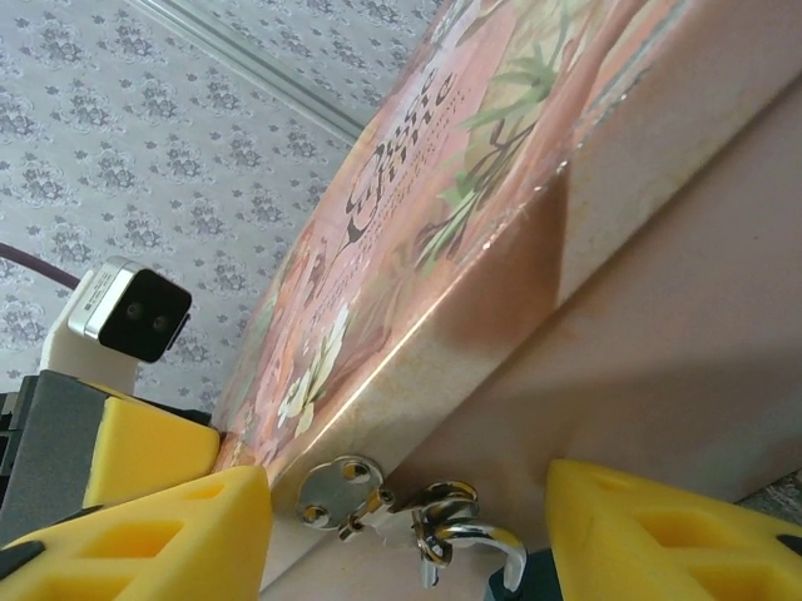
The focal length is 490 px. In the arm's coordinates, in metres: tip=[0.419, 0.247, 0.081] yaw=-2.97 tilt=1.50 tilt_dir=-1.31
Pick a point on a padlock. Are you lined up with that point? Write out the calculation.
Padlock: pixel (466, 531)
Where the gripper would land if lowered vertically: (408, 486)
Error right in the picture: about 0.002 m
Error up in the picture: about -0.006 m
Picture right, in the arm's axes = (cos(yaw), sin(yaw)) = (cos(-2.97), sin(-2.97)) = (-0.985, -0.171)
Picture up, in the arm's axes = (-sin(yaw), cos(yaw)) = (0.171, -0.985)
Move = error right * picture right + error up * picture up = 0.002 * (-0.985, -0.171) + (-0.006) * (0.171, -0.985) = (-0.003, 0.006) m
Target = tip + move = (0.419, 0.247) + (-0.003, 0.006) = (0.416, 0.253) m
Length of the move = sqrt((-0.003)^2 + 0.006^2) = 0.007 m
Lined up (within 0.02 m)? 0.007 < 0.02, so yes
